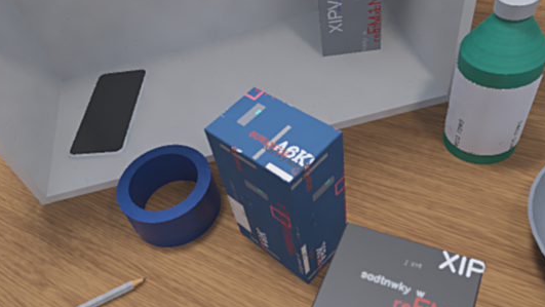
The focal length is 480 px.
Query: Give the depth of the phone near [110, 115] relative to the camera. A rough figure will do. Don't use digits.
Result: Twenty-four inches
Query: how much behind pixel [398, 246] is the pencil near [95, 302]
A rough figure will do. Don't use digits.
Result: Eight inches
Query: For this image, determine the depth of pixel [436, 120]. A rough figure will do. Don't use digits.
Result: Twenty-two inches
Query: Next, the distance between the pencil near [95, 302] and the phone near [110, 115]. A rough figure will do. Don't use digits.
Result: Ten inches
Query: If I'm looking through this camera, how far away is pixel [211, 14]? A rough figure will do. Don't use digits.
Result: Twenty-seven inches
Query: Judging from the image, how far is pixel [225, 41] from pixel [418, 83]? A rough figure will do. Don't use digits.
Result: Eleven inches
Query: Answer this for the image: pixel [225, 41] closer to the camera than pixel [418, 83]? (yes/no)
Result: No
